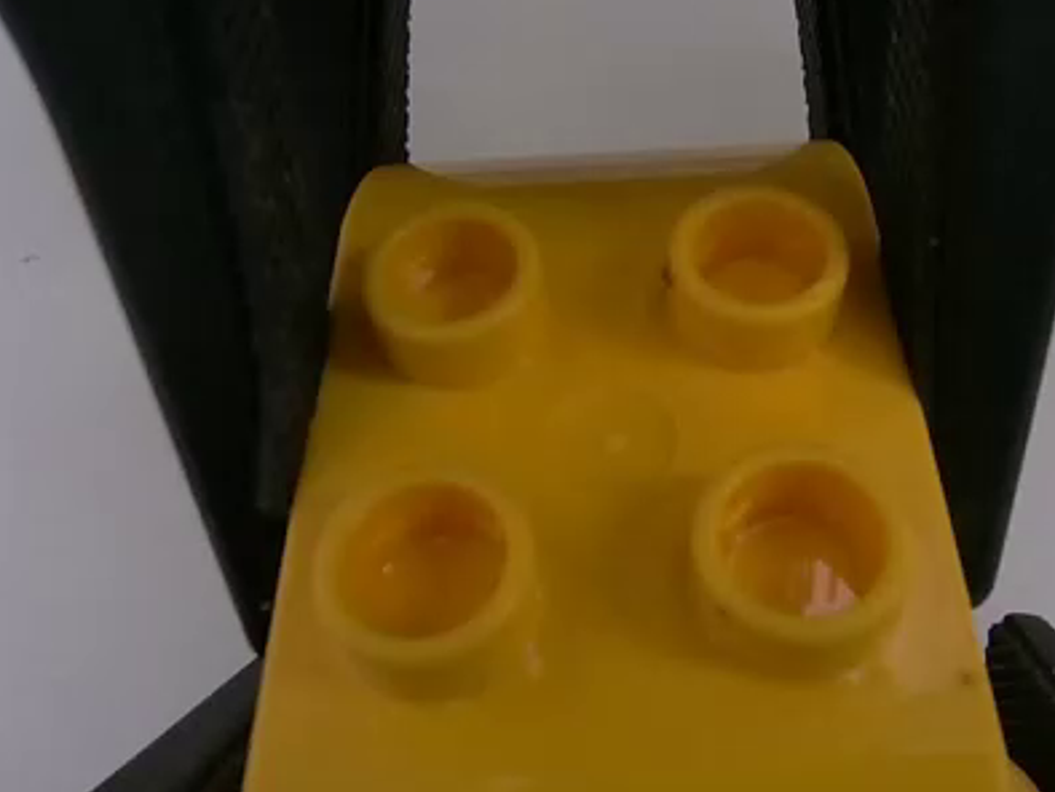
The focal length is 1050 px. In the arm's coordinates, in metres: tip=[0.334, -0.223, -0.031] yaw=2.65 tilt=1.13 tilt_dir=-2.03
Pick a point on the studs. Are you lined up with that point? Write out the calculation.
Studs: at (756, 274)
Where the gripper would land, going straight down: (657, 688)
Offset right in the picture ≈ 0.009 m
Offset up in the picture ≈ 0.006 m
Picture right, in the arm's axes = (cos(yaw), sin(yaw)) = (cos(2.65), sin(2.65)) = (-0.882, 0.472)
Picture up, in the arm's axes = (-sin(yaw), cos(yaw)) = (-0.472, -0.882)
Move = offset right × picture right + offset up × picture up = 0.009 × (-0.882, 0.472) + 0.006 × (-0.472, -0.882) = (-0.011, -0.001) m
Goal = tip + move = (0.334, -0.223) + (-0.011, -0.001) = (0.323, -0.224) m
Length of the move = √((-0.011)² + (-0.001)²) = 0.011 m
Lined up (within 0.02 m)? 0.011 < 0.02, so yes
